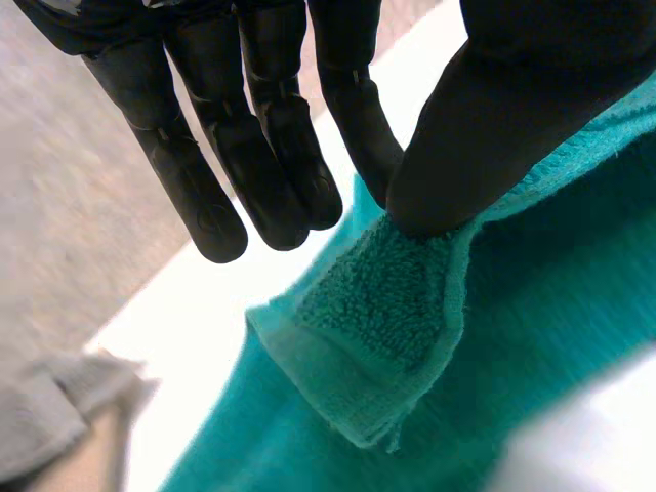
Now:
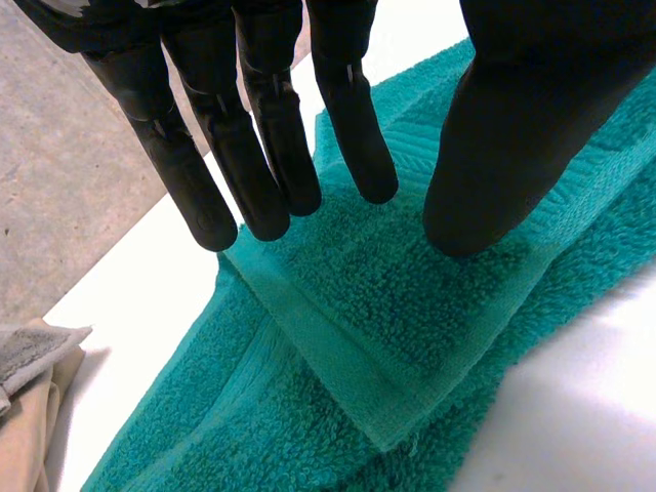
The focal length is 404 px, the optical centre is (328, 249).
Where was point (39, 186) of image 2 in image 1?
[98, 219]
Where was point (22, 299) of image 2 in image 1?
[78, 322]
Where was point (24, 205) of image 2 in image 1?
[84, 236]
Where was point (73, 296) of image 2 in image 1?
[122, 321]
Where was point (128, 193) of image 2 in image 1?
[173, 226]
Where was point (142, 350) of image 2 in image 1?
[193, 382]
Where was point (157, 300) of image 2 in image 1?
[205, 336]
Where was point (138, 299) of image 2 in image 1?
[187, 332]
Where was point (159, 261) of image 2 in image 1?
[205, 297]
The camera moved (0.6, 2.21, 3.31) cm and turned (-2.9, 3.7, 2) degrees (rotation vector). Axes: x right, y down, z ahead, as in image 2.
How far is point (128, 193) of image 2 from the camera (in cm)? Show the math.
In image 1: (173, 226)
Lens distortion: small
Corrected for the turn = (173, 226) rotated by (2.9, -3.7, -2) degrees = (140, 211)
Parallax in y = 211 - 193 = 18 px
Pixels from centre = 211 - 249 = -38 px
Depth = (focal length · move down - pixels from centre · move ahead) / parallax = (404 · 2.21 - (-38) · 3.31) / 18 = (892.84 - (-125.78)) / 18 = 1018.62 / 18 = 56.6 cm
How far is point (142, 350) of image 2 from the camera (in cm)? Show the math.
In image 1: (193, 382)
Lens distortion: small
Corrected for the turn = (193, 382) rotated by (2.9, -3.7, -2) degrees = (170, 368)
Parallax in x = 170 - 142 = 28 px
Pixels from centre = 170 - 328 = -158 px
Depth = (focal length · move right - pixels from centre · move ahead) / parallax = (404 · 0.6 - (-158) · 3.31) / 28 = (242.4 - (-522.98)) / 28 = 765.38 / 28 = 27.3 cm
